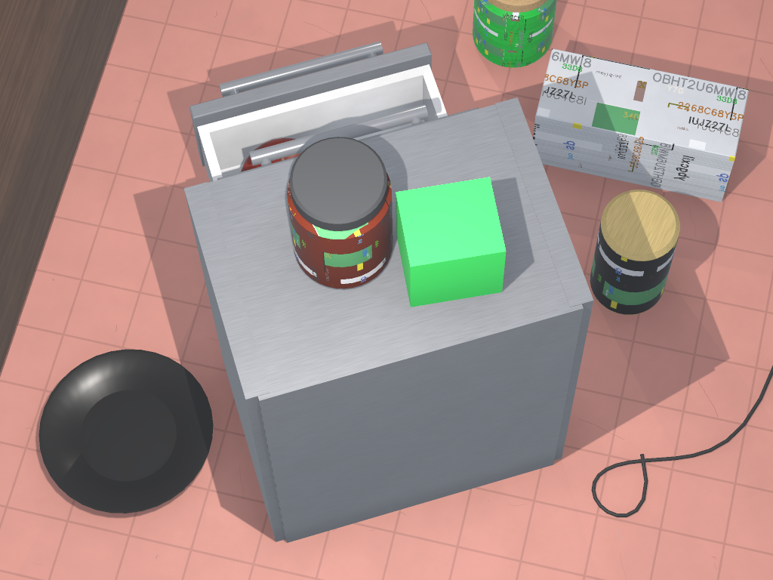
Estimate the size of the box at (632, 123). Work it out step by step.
Physical span ~ 17.5 cm
Edge pixels: (538, 103), (736, 146)
Span in the image = sqrt((736 - 538)**2 + (146 - 103)**2) = 203 px
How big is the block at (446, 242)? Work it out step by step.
Physical span ~ 7.1 cm
Edge pixels: (399, 250), (501, 233)
Span in the image = sqrt((501 - 399)**2 + (250 - 233)**2) = 103 px
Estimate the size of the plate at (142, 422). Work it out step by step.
Physical span ~ 14.8 cm
Edge pixels: (47, 470), (204, 392)
Span in the image = sqrt((204 - 47)**2 + (470 - 392)**2) = 175 px
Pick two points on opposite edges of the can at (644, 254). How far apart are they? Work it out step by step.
Physical span ~ 6.4 cm
Edge pixels: (596, 242), (671, 261)
Span in the image = sqrt((671 - 596)**2 + (261 - 242)**2) = 77 px
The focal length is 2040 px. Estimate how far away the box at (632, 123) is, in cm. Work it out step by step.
Depth = focal length * physical span / span in the image = 2040 * 17.5 / 203 = 175.9 cm
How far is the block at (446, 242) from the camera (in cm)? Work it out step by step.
Depth = focal length * physical span / span in the image = 2040 * 7.1 / 103 = 140.6 cm
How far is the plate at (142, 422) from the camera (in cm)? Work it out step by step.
Depth = focal length * physical span / span in the image = 2040 * 14.8 / 175 = 172.5 cm
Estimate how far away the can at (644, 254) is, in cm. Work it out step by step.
Depth = focal length * physical span / span in the image = 2040 * 6.4 / 77 = 169.6 cm
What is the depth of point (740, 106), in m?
1.779
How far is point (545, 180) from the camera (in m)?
1.472
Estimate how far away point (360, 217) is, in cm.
134.5
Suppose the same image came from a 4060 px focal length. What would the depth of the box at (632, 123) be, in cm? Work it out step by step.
Depth = focal length * physical span / span in the image = 4060 * 17.5 / 203 = 350.0 cm
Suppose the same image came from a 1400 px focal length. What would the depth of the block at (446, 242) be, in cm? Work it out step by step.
Depth = focal length * physical span / span in the image = 1400 * 7.1 / 103 = 96.5 cm
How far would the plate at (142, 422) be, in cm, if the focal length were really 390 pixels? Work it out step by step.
Depth = focal length * physical span / span in the image = 390 * 14.8 / 175 = 33.0 cm
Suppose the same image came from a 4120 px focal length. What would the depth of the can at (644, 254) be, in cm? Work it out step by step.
Depth = focal length * physical span / span in the image = 4120 * 6.4 / 77 = 342.4 cm
